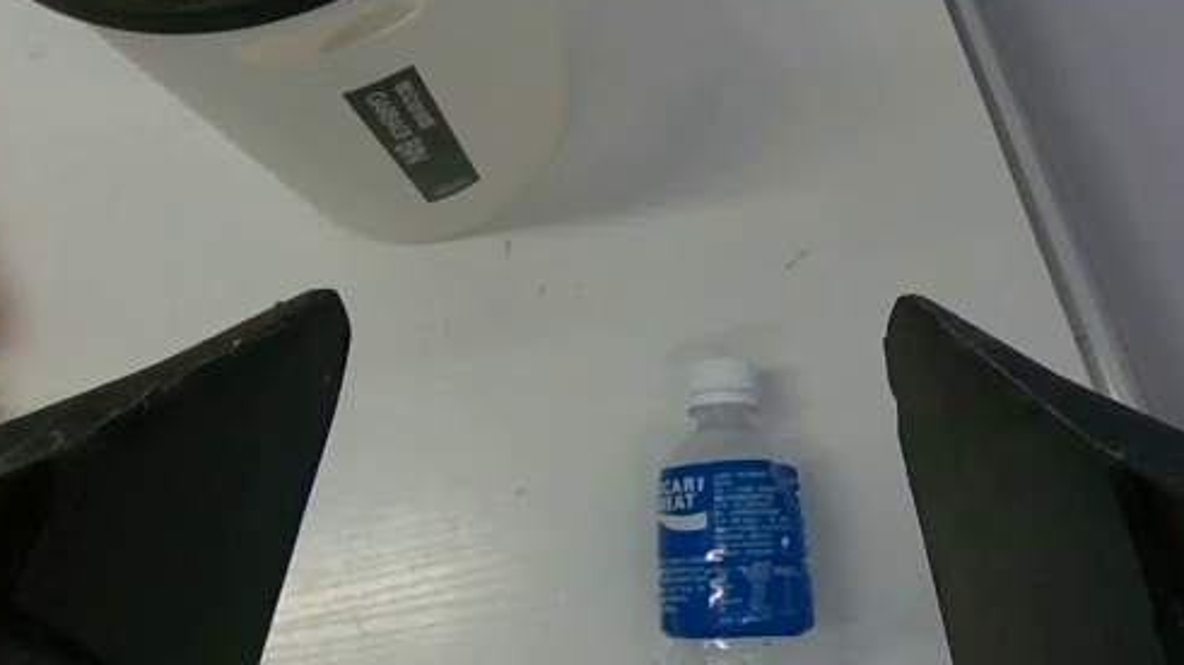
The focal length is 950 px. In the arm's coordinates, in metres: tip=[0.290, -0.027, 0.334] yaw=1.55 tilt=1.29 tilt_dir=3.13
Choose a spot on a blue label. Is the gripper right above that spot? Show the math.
Blue label: at (731, 516)
Going straight down, the gripper lands at: (676, 505)
Error right in the picture ≈ 0.022 m
Error up in the picture ≈ -0.006 m
Picture right, in the arm's axes = (cos(yaw), sin(yaw)) = (cos(1.55), sin(1.55)) = (0.021, 1.000)
Picture up, in the arm's axes = (-sin(yaw), cos(yaw)) = (-1.000, 0.021)
Move = error right · picture right + error up · picture up = 0.022 · (0.021, 1.000) + (-0.006) · (-1.000, 0.021) = (0.006, 0.022) m
Goal = tip + move = (0.290, -0.027) + (0.006, 0.022) = (0.296, -0.005) m
Distance to move = √(0.006² + 0.022²) = 0.023 m
Lined up (within 0.02 m)? 0.023 ≥ 0.02, so no
